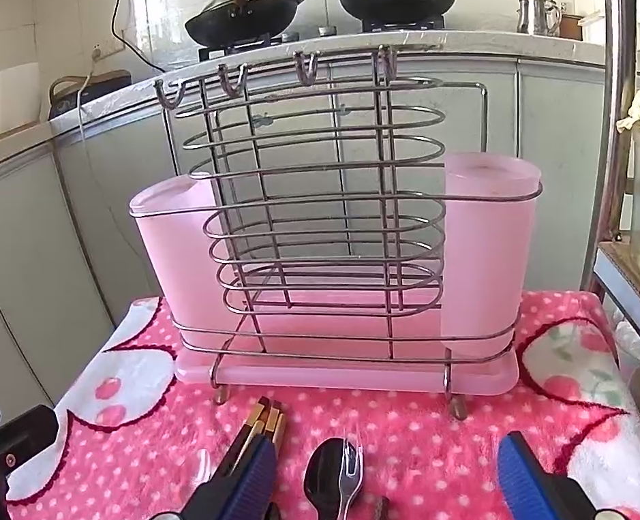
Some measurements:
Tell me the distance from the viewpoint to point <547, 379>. approximately 27.7 cm
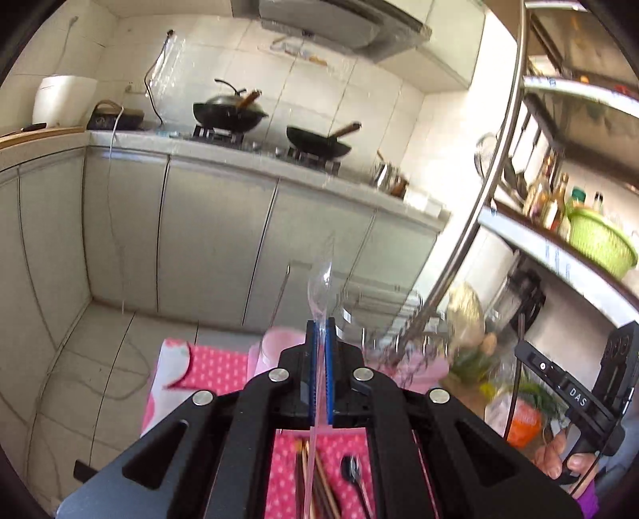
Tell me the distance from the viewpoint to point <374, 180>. approximately 117.3 cm
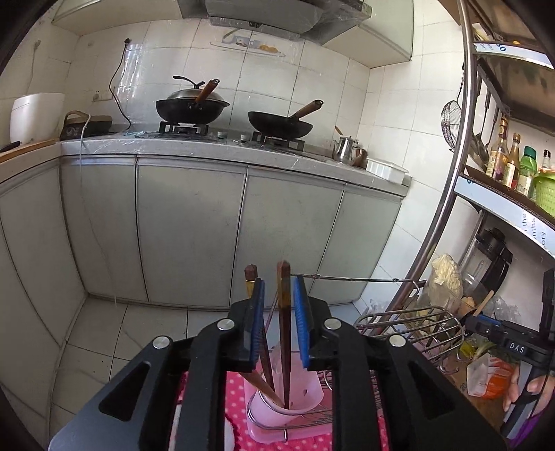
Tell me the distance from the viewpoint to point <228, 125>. approximately 109.1 cm
